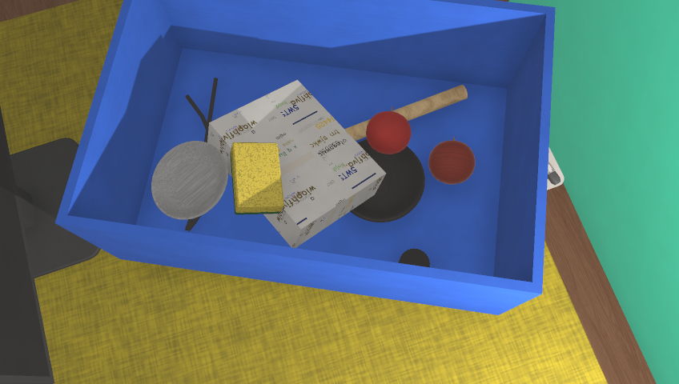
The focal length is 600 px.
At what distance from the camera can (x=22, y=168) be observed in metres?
0.993

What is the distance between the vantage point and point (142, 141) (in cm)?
94.8

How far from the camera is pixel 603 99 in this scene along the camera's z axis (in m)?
1.312

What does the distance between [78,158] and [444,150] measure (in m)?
0.522

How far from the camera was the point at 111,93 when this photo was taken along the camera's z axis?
0.820 metres

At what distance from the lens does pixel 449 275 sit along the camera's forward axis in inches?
28.09

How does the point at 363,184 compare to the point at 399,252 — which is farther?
the point at 399,252

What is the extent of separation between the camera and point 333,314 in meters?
0.919

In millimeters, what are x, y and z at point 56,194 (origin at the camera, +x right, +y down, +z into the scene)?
(-463, 5, 978)

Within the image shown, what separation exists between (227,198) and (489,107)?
1.532 ft

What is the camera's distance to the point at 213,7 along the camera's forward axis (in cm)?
93.1

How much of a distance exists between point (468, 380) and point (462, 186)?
0.996ft

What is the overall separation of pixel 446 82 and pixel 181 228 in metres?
0.511

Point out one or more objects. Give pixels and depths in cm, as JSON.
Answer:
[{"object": "box", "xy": [305, 157], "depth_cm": 85.5}, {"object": "bowl", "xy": [190, 180], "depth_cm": 89.0}, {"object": "sponge", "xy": [256, 178], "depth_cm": 79.0}]

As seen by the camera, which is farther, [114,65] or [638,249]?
[638,249]

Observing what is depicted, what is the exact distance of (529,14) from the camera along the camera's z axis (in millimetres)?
831

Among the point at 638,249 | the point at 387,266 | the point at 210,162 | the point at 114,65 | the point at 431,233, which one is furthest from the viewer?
the point at 638,249

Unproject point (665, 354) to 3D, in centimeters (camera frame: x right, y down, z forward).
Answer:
(75.3, 37.4, 137.8)
